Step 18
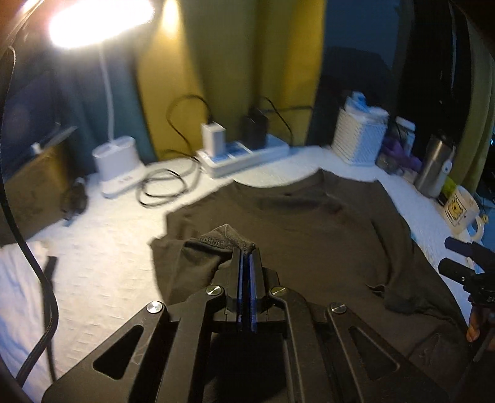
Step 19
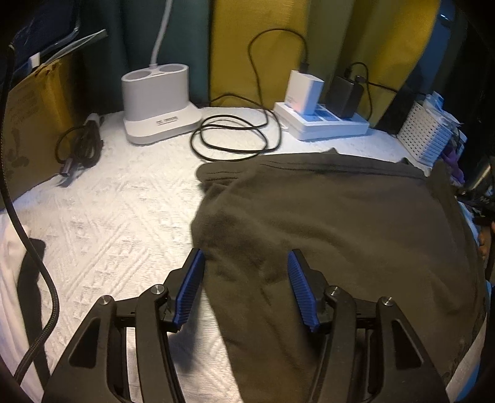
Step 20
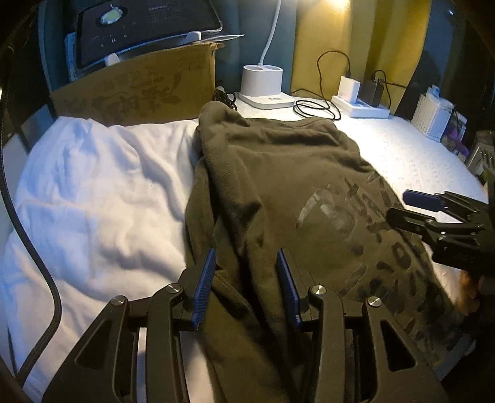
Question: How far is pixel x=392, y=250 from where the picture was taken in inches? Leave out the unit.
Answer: 4.4

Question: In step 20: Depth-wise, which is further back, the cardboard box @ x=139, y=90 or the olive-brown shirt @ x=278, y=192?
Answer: cardboard box

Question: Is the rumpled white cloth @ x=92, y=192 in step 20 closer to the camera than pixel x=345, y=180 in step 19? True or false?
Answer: true

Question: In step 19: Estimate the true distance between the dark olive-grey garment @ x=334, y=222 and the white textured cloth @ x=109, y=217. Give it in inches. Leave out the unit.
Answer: 7.6

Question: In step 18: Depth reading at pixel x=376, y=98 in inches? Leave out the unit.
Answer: 14.5

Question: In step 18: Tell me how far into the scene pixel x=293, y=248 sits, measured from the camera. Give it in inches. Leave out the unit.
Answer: 9.4

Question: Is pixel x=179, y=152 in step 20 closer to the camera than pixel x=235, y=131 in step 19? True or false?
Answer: true

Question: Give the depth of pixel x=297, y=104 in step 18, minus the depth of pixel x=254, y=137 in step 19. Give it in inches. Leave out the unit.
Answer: 5.1

